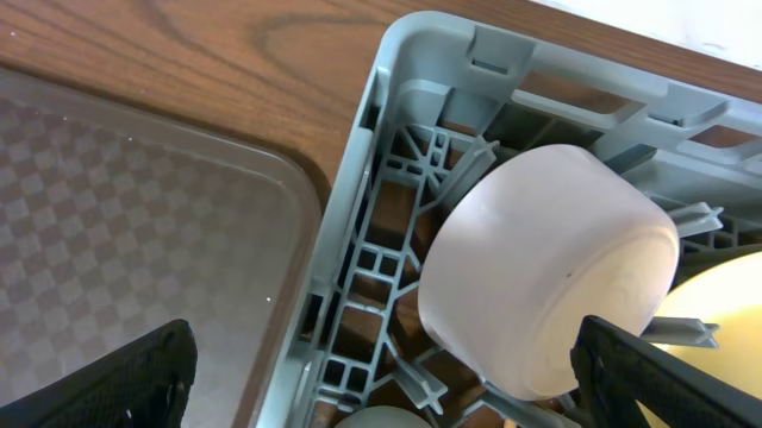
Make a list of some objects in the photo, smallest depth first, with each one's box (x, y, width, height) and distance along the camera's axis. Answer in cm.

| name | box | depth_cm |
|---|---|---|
| white bowl | [419, 145, 260, 254] | 13.6 |
| gray dish rack | [258, 12, 504, 415] | 22.6 |
| gray tray | [0, 71, 320, 356] | 24.1 |

